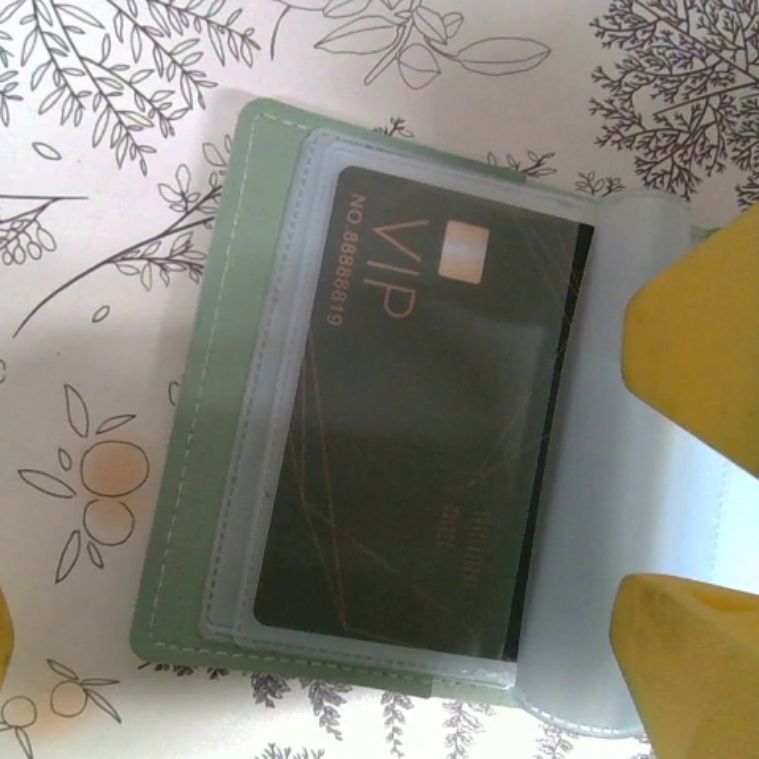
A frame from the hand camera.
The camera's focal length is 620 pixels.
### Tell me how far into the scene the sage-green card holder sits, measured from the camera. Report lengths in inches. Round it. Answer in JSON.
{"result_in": 4}

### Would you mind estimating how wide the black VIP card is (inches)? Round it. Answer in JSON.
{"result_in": 2}

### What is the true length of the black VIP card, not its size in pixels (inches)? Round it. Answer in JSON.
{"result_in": 3}

